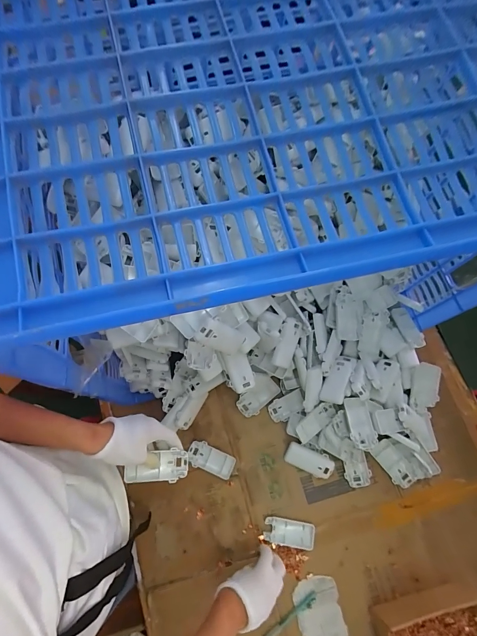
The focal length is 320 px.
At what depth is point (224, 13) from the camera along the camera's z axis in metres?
0.40

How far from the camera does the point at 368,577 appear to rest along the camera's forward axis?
56.0cm

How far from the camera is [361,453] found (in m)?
0.63

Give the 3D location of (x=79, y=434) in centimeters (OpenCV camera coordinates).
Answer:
(-20.5, 15.1, 37.8)

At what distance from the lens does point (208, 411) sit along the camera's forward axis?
64.2 centimetres

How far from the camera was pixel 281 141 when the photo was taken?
32.5cm

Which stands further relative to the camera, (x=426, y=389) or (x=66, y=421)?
(x=426, y=389)

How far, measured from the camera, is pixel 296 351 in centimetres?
60.3

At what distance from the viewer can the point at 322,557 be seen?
555 millimetres

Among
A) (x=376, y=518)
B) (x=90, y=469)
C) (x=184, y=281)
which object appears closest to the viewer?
(x=184, y=281)

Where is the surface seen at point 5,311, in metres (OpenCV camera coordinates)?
(-0.181, -0.003, 0.235)

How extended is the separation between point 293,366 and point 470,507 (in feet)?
1.58

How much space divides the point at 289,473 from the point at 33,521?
472mm

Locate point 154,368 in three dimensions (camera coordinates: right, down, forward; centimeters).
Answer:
(-16.3, 10.1, 58.8)

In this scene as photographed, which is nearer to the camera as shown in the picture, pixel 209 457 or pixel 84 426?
pixel 84 426

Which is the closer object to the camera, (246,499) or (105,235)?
(105,235)

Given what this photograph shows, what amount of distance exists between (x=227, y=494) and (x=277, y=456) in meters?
0.12

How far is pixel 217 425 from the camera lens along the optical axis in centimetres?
63.5

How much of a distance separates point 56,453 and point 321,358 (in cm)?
47.2

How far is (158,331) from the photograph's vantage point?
492 millimetres

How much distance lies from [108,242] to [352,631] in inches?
29.42

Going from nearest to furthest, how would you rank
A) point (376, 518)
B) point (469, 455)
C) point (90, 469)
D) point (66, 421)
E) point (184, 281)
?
point (184, 281)
point (66, 421)
point (90, 469)
point (376, 518)
point (469, 455)

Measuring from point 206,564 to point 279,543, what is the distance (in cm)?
14.3
